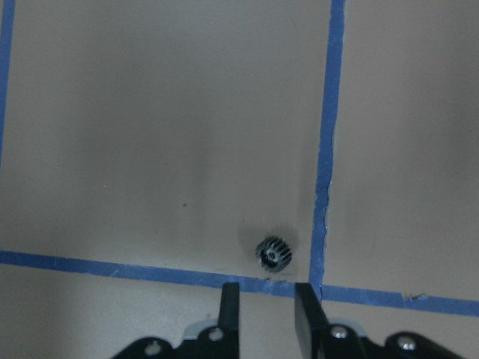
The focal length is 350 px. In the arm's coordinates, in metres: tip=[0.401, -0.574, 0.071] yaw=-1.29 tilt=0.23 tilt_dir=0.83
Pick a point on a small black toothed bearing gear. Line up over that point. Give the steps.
Small black toothed bearing gear: at (273, 252)
Spot straight below the gripper: (273, 274)
Error right in the picture ≈ 0.000 m
Error up in the picture ≈ 0.015 m
Picture right, in the arm's axes = (cos(yaw), sin(yaw)) = (cos(-1.29), sin(-1.29)) = (0.277, -0.961)
Picture up, in the arm's axes = (-sin(yaw), cos(yaw)) = (0.961, 0.277)
Move = error right · picture right + error up · picture up = 0.000 · (0.277, -0.961) + 0.015 · (0.961, 0.277) = (0.014, 0.004) m
Target = tip + move = (0.401, -0.574) + (0.014, 0.004) = (0.415, -0.570) m
Distance to move = √(0.014² + 0.004²) = 0.015 m
Lined up before the move (within 0.02 m)? 0.015 < 0.02, so yes
